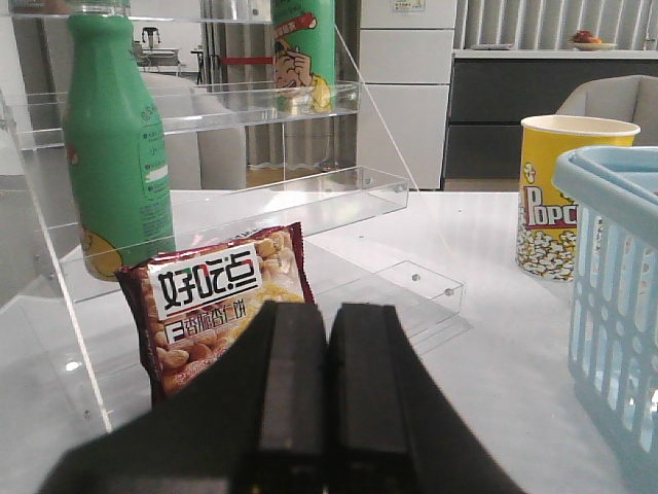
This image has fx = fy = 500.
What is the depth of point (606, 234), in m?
0.33
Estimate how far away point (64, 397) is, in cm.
40.3
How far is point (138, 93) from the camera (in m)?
0.34
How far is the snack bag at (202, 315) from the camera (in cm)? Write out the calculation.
True size ≈ 13.3 cm
Endpoints: (138, 334), (307, 286)
Apparent size = sqrt((307 - 138)^2 + (334 - 286)^2) = 176 px
Depth = focal length * true size / apparent size = 500 * 13.3 / 176 = 37.8 cm
